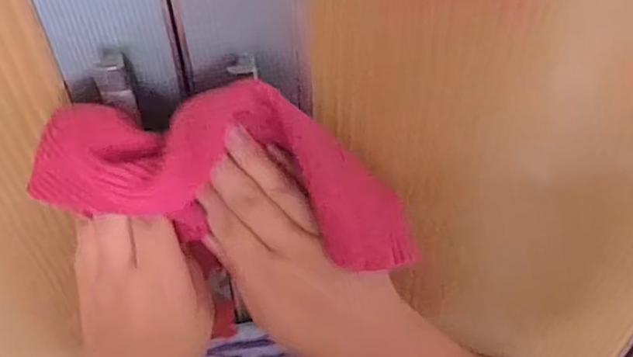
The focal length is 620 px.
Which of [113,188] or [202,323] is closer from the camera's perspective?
[113,188]

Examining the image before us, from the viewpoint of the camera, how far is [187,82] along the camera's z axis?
0.314 meters

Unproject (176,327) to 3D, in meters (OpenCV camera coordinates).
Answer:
(-0.072, 0.077, 0.318)

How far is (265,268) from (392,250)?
0.230ft

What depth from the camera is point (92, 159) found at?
274 mm

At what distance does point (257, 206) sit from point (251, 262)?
0.097 ft

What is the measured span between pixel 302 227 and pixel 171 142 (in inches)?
3.34

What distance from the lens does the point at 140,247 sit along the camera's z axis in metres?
0.313

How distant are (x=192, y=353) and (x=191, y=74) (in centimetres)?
14.7

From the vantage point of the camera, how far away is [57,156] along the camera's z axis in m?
0.282

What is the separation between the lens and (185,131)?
0.912ft

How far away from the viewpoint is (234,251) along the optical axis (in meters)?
0.319

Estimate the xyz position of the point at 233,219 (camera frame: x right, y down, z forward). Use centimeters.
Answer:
(-4.3, 2.1, 31.7)

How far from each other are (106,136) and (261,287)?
10.9 centimetres

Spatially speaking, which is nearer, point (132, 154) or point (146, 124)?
point (132, 154)

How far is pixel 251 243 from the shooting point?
0.317 meters

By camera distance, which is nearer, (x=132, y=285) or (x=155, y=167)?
(x=155, y=167)

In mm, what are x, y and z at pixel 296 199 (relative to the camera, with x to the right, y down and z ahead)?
(-10, 11, 321)

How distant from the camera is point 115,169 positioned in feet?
0.896

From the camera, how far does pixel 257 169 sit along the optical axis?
12.49 inches

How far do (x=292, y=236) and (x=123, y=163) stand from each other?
94mm
